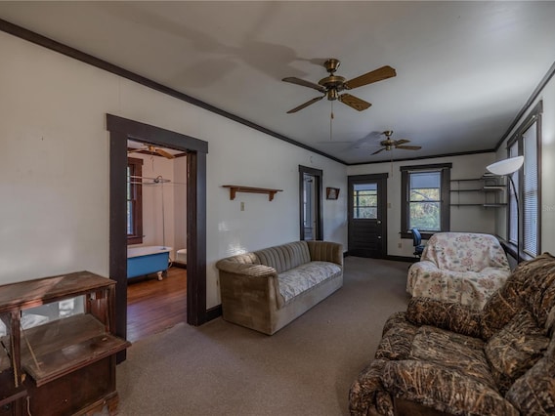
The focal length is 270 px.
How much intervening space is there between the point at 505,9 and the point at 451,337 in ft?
7.03

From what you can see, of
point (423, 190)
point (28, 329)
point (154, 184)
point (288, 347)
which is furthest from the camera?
point (423, 190)

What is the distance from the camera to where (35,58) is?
1917 mm

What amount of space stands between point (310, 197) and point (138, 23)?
15.6 feet

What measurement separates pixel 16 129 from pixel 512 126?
601 cm

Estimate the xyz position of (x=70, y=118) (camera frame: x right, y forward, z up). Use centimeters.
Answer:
(-163, 209, 71)

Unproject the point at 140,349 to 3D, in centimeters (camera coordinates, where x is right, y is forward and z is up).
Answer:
(-131, 256, -135)

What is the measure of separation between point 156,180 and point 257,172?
2.67 meters

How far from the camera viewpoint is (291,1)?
166 cm

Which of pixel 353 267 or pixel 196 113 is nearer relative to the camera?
pixel 196 113

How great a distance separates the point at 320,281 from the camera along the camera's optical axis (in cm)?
387

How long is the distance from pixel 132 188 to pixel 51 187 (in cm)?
414

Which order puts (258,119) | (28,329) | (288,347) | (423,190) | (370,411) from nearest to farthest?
(370,411) < (28,329) < (288,347) < (258,119) < (423,190)

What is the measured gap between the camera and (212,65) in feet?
7.84

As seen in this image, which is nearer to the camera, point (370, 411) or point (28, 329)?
point (370, 411)

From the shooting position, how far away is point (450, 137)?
4983 mm

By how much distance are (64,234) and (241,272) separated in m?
1.68

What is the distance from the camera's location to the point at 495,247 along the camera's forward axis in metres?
3.99

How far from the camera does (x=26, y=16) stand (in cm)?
173

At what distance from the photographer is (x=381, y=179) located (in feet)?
23.7

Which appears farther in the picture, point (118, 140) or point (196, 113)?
point (196, 113)

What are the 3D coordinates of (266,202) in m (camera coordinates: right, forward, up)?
(-0.18, 4.30, 0.09)

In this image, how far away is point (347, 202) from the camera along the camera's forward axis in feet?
24.9
